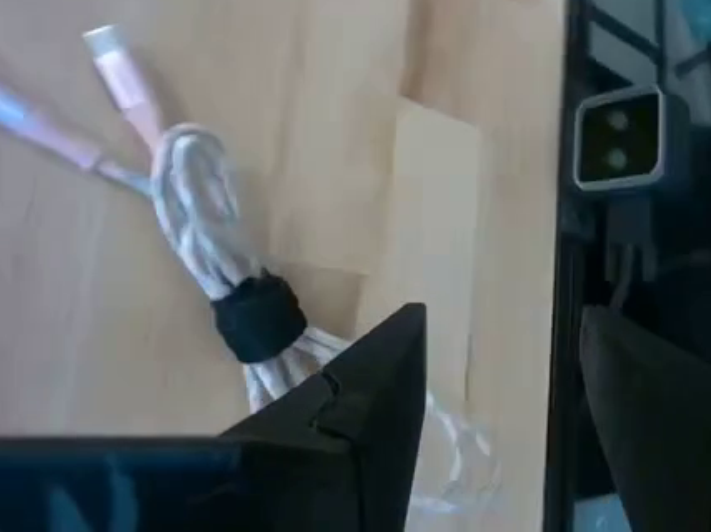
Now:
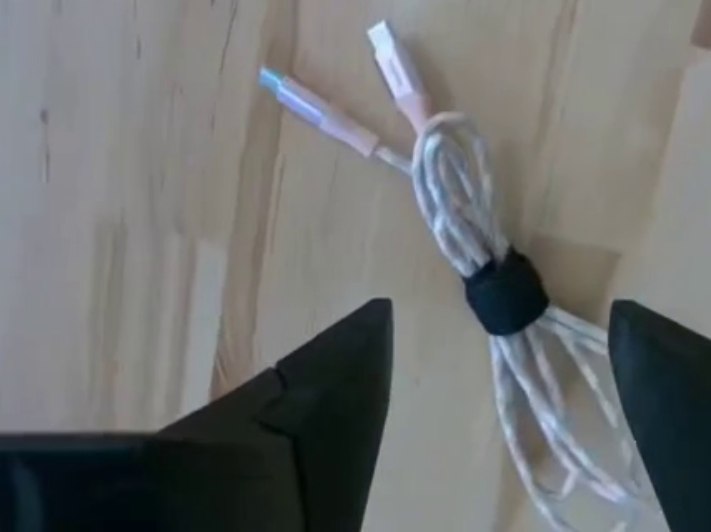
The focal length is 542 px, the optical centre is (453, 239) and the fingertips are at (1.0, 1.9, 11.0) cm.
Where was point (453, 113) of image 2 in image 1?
[198, 125]
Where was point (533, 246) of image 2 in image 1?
[284, 271]
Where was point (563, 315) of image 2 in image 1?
[322, 334]
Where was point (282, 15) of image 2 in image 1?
out of view
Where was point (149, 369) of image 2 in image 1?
out of view
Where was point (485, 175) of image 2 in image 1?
[232, 196]
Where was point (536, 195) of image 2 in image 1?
[281, 225]
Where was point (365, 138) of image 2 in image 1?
[84, 148]
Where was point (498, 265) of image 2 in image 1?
[255, 283]
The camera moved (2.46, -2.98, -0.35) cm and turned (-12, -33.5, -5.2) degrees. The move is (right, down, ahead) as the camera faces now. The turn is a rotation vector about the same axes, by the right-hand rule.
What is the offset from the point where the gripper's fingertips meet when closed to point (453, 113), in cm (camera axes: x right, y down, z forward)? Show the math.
Same point in image 1: (198, 125)
Lens distortion: small
With the camera's turn undone = (198, 125) rotated by (12, 33.5, 5.2) degrees = (544, 3)
Shift in y = 3 - 113 = -110 px
Pixels from centre = 3 - 239 = -236 px
Depth = (focal length · move down - pixels from centre · move ahead) / shift = (542 · (-2.98) - (-236) · (-0.35)) / (-110) = (-1615.16 - 82.6) / (-110) = -1697.76 / (-110) = 15.4 cm
Right of the camera = (x - centre x) · depth / focal length = (453 - 453) · 15.4 / 542 = 0.0 cm
Down from the camera = (y - centre y) · depth / focal length = (113 - 239) · 15.4 / 542 = -3.6 cm
Offset = (right, down, depth) - fingertips = (0.0, -3.6, 15.4) - (1.0, 1.9, 11.0) = (-1.0, -5.5, 4.4) cm
If I closed now, would that point be between the fingertips? no
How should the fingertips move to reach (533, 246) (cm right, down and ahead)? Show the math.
Same point in image 1: (284, 271)
Lens distortion: small
With the camera's turn undone = (284, 271) rotated by (12, 33.5, 5.2) degrees = (614, 153)
Shift in y = 153 - 246 = -93 px
Pixels from centre = 153 - 239 = -86 px
Depth = (focal length · move down - pixels from centre · move ahead) / shift = (542 · (-2.98) - (-86) · (-0.35)) / (-93) = (-1615.16 - 30.1) / (-93) = -1645.26 / (-93) = 17.7 cm
Right of the camera = (x - centre x) · depth / focal length = (533 - 453) · 17.7 / 542 = 2.6 cm
Down from the camera = (y - centre y) · depth / focal length = (246 - 239) · 17.7 / 542 = 0.2 cm
Offset = (right, down, depth) - fingertips = (2.6, 0.2, 17.7) - (1.0, 1.9, 11.0) = (1.6, -1.7, 6.7) cm
If I closed now, would that point be between the fingertips? no
